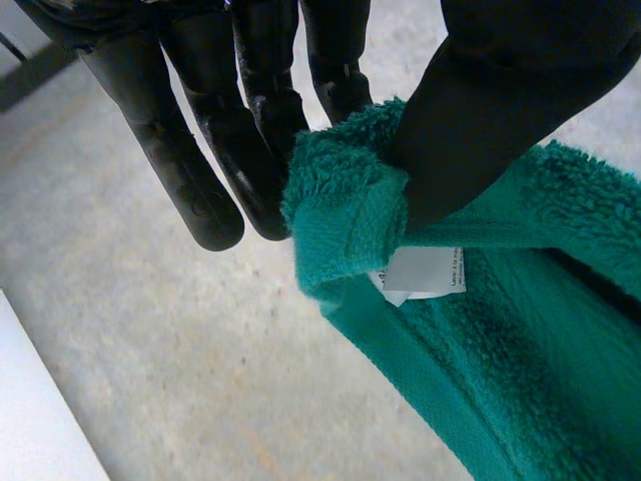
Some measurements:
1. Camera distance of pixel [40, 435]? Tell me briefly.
Looking through the camera, pixel [40, 435] is about 640 mm away.
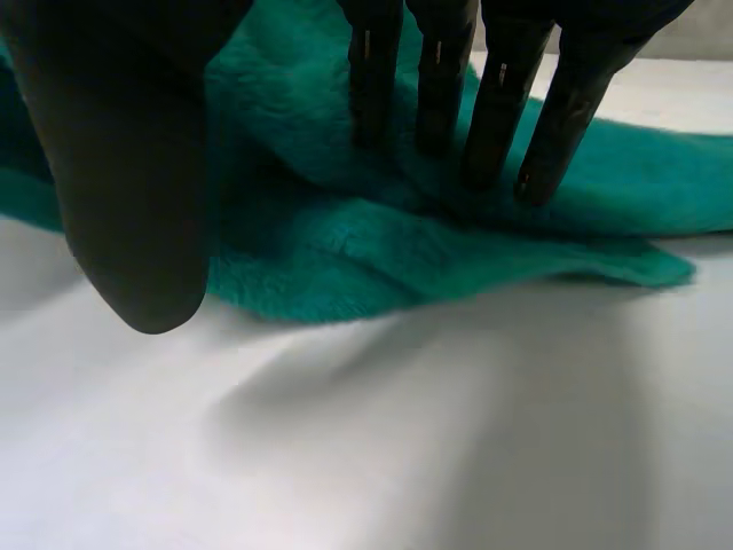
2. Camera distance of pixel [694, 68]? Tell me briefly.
Looking through the camera, pixel [694, 68] is about 482 mm away.
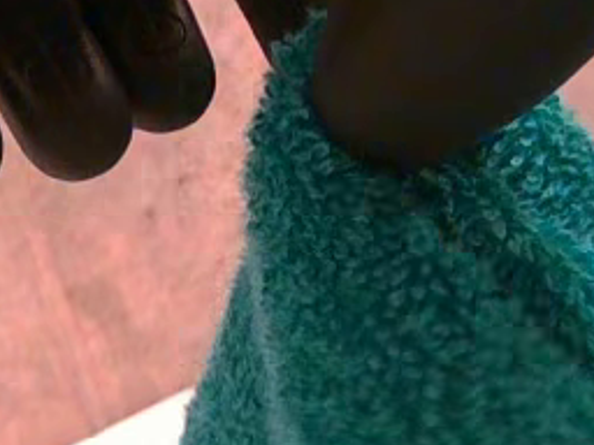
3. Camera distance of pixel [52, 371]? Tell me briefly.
Looking through the camera, pixel [52, 371] is about 718 mm away.
